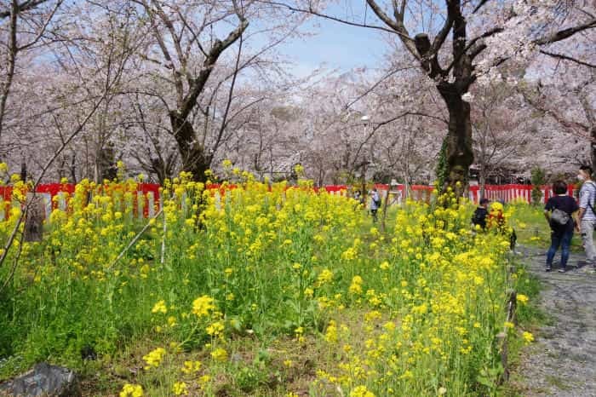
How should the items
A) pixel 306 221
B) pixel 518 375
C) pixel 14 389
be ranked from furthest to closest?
pixel 306 221 → pixel 518 375 → pixel 14 389

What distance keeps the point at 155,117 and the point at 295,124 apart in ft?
40.9

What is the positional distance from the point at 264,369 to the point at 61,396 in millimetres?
1286

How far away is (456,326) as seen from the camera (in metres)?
3.34

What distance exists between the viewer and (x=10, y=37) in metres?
3.53

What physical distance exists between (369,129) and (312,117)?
7404mm

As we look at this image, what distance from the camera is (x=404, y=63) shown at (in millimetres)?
10703

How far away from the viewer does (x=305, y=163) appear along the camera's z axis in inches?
1120

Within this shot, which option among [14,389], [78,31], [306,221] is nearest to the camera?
[14,389]

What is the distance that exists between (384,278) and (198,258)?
6.96ft

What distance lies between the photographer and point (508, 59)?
8.56 m

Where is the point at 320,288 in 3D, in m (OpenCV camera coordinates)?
(0.23, 0.91, 4.60)

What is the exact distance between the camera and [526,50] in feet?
23.4

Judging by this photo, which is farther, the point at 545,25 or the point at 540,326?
the point at 545,25

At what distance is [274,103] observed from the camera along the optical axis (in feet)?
57.4

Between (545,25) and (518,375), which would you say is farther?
(545,25)

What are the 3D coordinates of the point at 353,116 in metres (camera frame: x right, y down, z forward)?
(1.33, -1.96, 10.84)

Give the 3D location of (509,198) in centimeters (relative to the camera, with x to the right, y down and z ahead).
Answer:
(1453, -3, 3122)

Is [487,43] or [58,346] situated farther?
[487,43]

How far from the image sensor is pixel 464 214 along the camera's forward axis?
8.14 metres

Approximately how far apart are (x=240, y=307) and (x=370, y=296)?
1432mm

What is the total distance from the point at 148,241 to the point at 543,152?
2289cm

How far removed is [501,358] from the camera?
2936 mm
